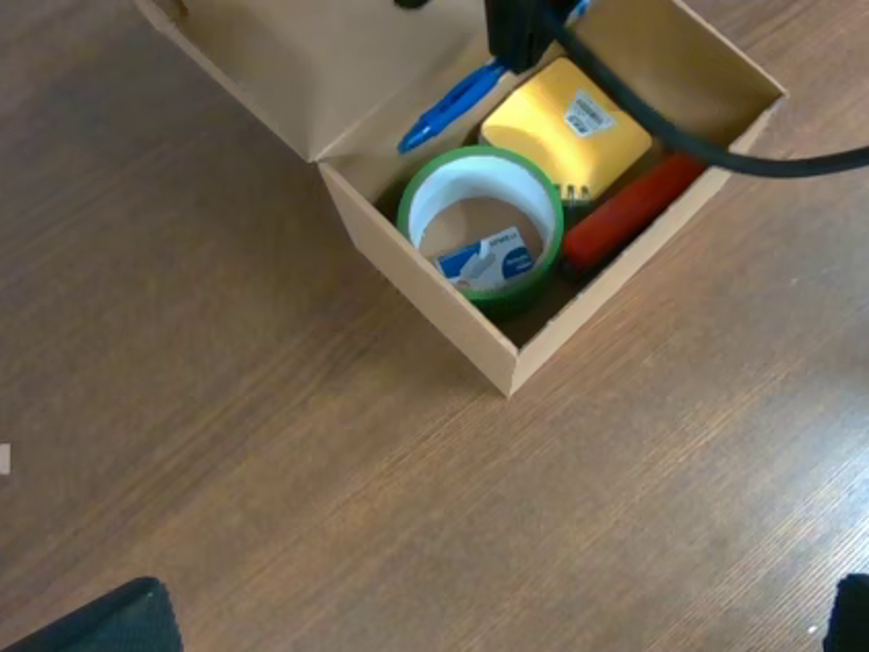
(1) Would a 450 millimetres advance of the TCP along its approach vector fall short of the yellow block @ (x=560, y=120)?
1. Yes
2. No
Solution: 2.
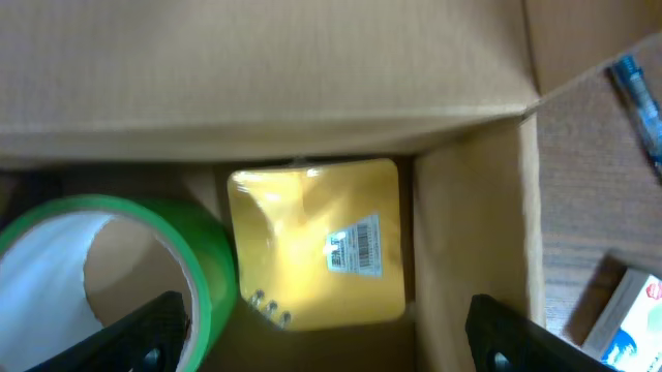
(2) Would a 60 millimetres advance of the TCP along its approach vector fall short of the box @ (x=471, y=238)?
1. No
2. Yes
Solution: 1.
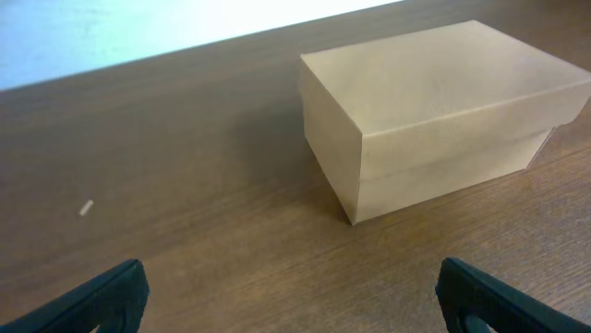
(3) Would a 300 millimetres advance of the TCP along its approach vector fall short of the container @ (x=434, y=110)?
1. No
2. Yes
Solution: 1.
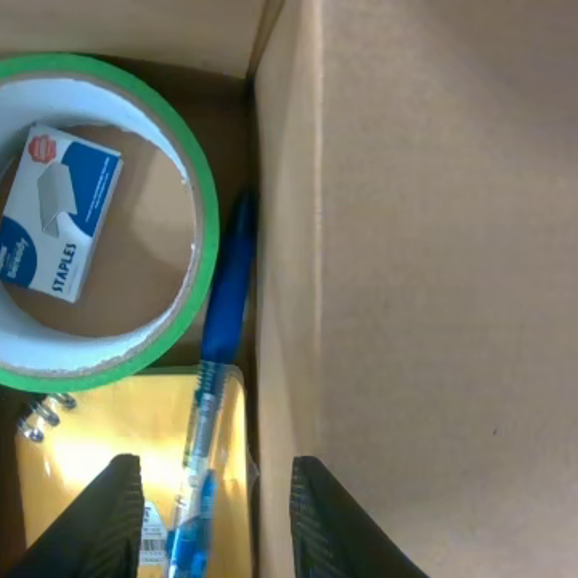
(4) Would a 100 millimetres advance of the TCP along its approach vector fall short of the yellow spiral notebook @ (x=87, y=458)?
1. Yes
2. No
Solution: 2.
